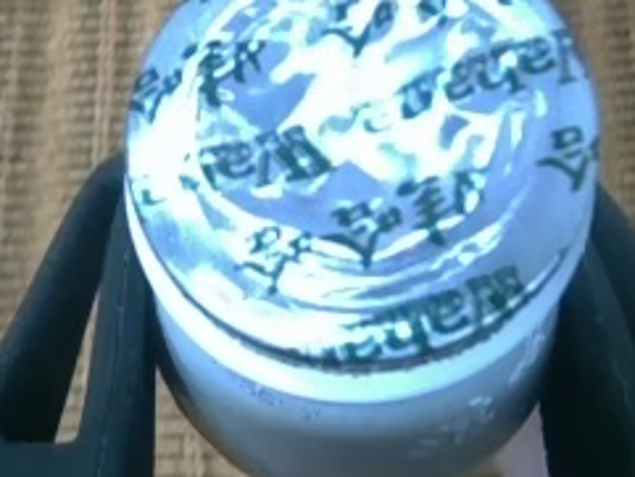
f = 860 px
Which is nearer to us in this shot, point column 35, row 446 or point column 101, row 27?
point column 35, row 446

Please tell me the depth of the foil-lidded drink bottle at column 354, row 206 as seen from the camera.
3.1 in

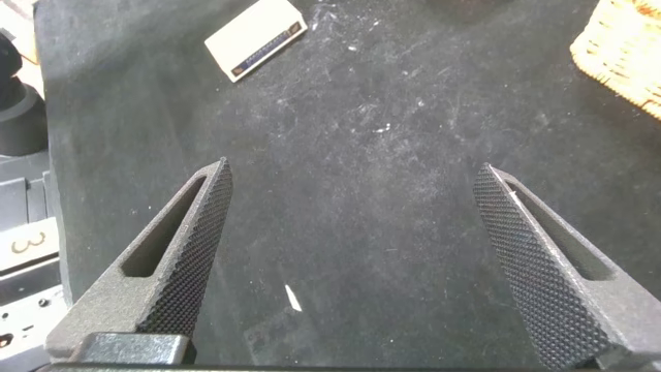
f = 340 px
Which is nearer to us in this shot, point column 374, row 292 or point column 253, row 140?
point column 374, row 292

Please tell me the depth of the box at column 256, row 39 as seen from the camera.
13.6 in

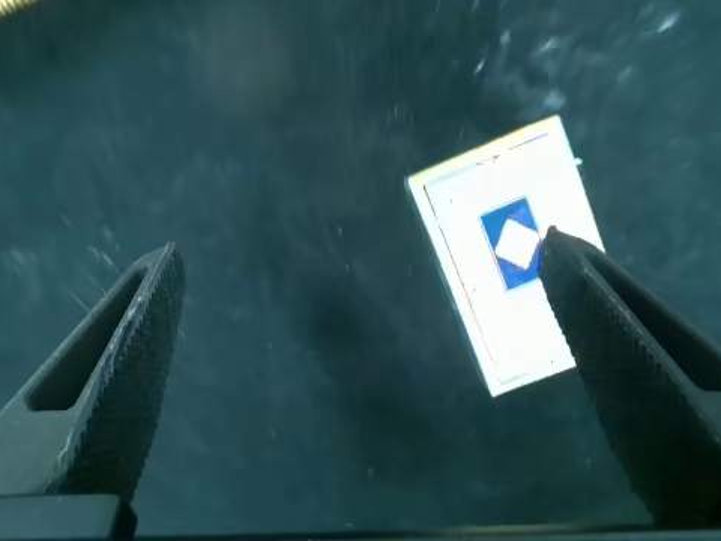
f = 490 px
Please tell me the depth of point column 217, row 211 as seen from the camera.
8.0 in

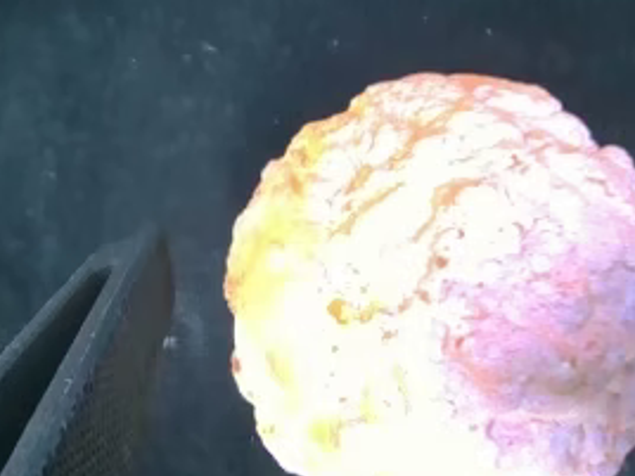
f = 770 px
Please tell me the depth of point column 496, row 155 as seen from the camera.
3.8 in

